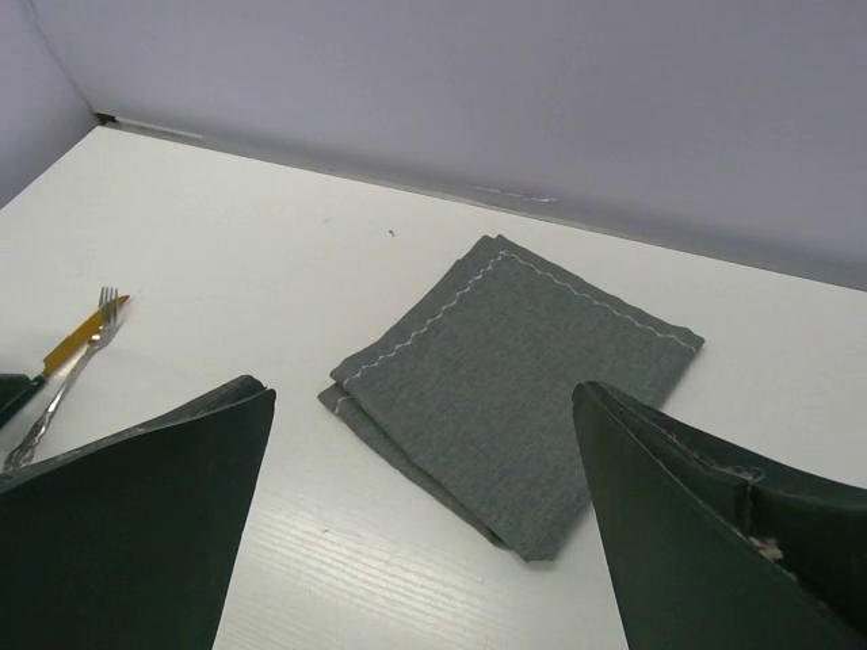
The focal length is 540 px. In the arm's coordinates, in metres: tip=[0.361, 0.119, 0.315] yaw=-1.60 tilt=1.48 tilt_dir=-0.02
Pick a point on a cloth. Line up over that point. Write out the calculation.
Cloth: pixel (458, 396)
Going straight down, the gripper lands at: (465, 587)
Offset right in the picture: about -0.001 m
Offset up in the picture: about 0.157 m
Picture right, in the arm's axes = (cos(yaw), sin(yaw)) = (cos(-1.60), sin(-1.60)) = (-0.029, -1.000)
Picture up, in the arm's axes = (-sin(yaw), cos(yaw)) = (1.000, -0.029)
Move = offset right * picture right + offset up * picture up = -0.001 * (-0.029, -1.000) + 0.157 * (1.000, -0.029) = (0.157, -0.004) m
Goal = tip + move = (0.361, 0.119) + (0.157, -0.004) = (0.518, 0.115) m
Distance to move = sqrt(0.157^2 + (-0.004)^2) = 0.157 m
Lined up to begin with (within 0.02 m)? 0.157 >= 0.02, so no
